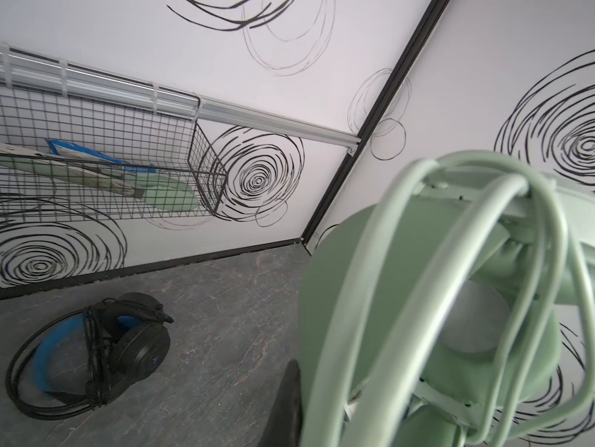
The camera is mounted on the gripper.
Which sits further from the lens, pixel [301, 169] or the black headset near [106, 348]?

pixel [301, 169]

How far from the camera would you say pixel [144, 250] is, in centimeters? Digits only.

66.1

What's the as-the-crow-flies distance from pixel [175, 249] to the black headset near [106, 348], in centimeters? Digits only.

30.7

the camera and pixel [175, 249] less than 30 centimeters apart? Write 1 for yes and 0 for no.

0

